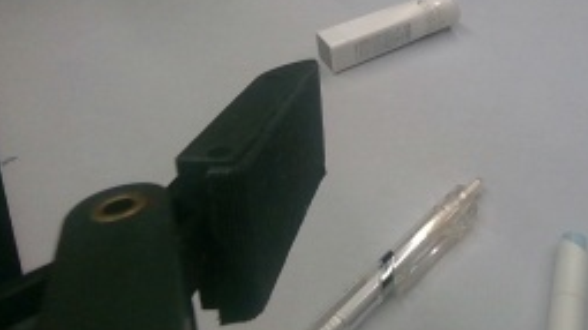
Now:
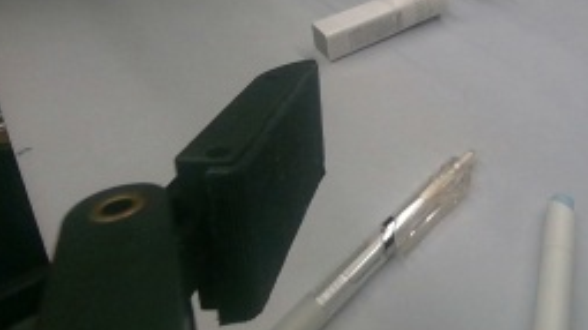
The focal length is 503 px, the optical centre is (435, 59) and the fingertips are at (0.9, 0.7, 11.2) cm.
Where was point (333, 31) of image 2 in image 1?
[338, 41]
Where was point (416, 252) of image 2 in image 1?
[416, 290]
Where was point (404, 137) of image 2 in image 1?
[409, 159]
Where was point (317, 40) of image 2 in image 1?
[321, 51]
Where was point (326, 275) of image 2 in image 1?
[319, 317]
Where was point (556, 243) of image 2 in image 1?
[568, 290]
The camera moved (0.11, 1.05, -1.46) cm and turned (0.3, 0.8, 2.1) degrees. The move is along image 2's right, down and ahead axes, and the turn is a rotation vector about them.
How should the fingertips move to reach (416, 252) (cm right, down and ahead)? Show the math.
Match in image 1: (416, 290)
Lens distortion: small
With the camera's turn undone = (416, 290) rotated by (-0.3, -0.8, -2.1) degrees = (417, 294)
Disparity in y = 294 − 252 = 42 px
Pixels from centre = 294 − 59 = 235 px
Depth = (focal length × move down − pixels from centre × move ahead) ÷ disparity = (503 × 1.05 − 235 × (-1.46)) ÷ 42 = (528.15 − (-343.1)) ÷ 42 = 871.25 ÷ 42 = 20.7 cm
Right of the camera = (x − centre x) × depth ÷ focal length = (416 − 435) × 20.7 ÷ 503 = -0.8 cm
Down from the camera = (y − centre y) × depth ÷ focal length = (252 − 59) × 20.7 ÷ 503 = 7.9 cm
Offset = (right, down, depth) − fingertips = (-0.8, 7.9, 20.7) − (0.9, 0.7, 11.2) = (-1.7, 7.2, 9.5) cm
Would closing now pinch that exact spot? no
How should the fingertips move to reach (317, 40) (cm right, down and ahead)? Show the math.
Match in image 1: (321, 51)
Lens distortion: small
With the camera's turn undone = (321, 51) rotated by (-0.3, -0.8, -2.1) degrees = (313, 58)
Disparity in y = 58 − 40 = 18 px
Pixels from centre = 58 − 59 = -1 px
Depth = (focal length × move down − pixels from centre × move ahead) ÷ disparity = (503 × 1.05 − (-1) × (-1.46)) ÷ 18 = (528.15 − 1.46) ÷ 18 = 526.69 ÷ 18 = 29.3 cm
Right of the camera = (x − centre x) × depth ÷ focal length = (317 − 435) × 29.3 ÷ 503 = -6.9 cm
Down from the camera = (y − centre y) × depth ÷ focal length = (40 − 59) × 29.3 ÷ 503 = -1.1 cm
Offset = (right, down, depth) − fingertips = (-6.9, -1.1, 29.3) − (0.9, 0.7, 11.2) = (-7.8, -1.8, 18.1) cm
Would closing now pinch that exact spot? no
